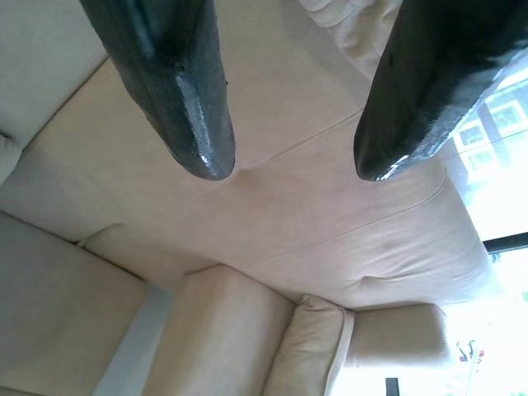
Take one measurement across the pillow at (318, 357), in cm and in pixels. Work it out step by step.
Actual size ≈ 20.9 cm
Endpoints: (281, 342), (341, 367)
Size in the image = √((341 − 281)² + (367 − 342)²) = 65 px
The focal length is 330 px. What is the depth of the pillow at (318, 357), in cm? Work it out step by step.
Depth = focal length × actual size ÷ size in the image = 330 × 20.9 ÷ 65 = 106.1 cm
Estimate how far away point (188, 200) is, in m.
0.740
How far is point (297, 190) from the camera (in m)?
0.659
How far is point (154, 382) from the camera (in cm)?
85.8
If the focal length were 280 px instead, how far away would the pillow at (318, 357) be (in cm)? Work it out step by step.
Depth = focal length × actual size ÷ size in the image = 280 × 20.9 ÷ 65 = 90.0 cm
